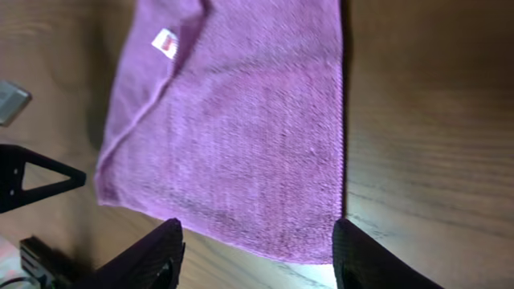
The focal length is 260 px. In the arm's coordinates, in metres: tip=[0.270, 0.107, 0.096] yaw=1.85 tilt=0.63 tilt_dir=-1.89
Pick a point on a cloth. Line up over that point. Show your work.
Cloth: pixel (220, 160)
Going straight down, the gripper lands at: (329, 183)
Offset right in the image: about -0.099 m
Offset up in the image: about 0.007 m
Image right, in the arm's axes = (cos(yaw), sin(yaw)) = (cos(1.85), sin(1.85)) = (-0.276, 0.961)
Image up, in the arm's axes = (-sin(yaw), cos(yaw)) = (-0.961, -0.276)
Move = offset right * image right + offset up * image up = -0.099 * (-0.276, 0.961) + 0.007 * (-0.961, -0.276) = (0.021, -0.097) m
Target = tip + move = (0.270, 0.107) + (0.021, -0.097) = (0.291, 0.010) m
Distance to move = sqrt(0.021^2 + (-0.097)^2) = 0.099 m
Lined up before moving (within 0.02 m)? 0.099 >= 0.02, so no
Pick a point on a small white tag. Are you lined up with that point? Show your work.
Small white tag: pixel (165, 42)
Going straight down, the gripper lands at: (329, 183)
Offset right in the image: about -0.163 m
Offset up in the image: about 0.116 m
Image right, in the arm's axes = (cos(yaw), sin(yaw)) = (cos(1.85), sin(1.85)) = (-0.276, 0.961)
Image up, in the arm's axes = (-sin(yaw), cos(yaw)) = (-0.961, -0.276)
Move = offset right * image right + offset up * image up = -0.163 * (-0.276, 0.961) + 0.116 * (-0.961, -0.276) = (-0.066, -0.189) m
Target = tip + move = (0.270, 0.107) + (-0.066, -0.189) = (0.204, -0.082) m
Distance to move = sqrt((-0.066)^2 + (-0.189)^2) = 0.200 m
Lined up (within 0.02 m)? 0.200 >= 0.02, so no
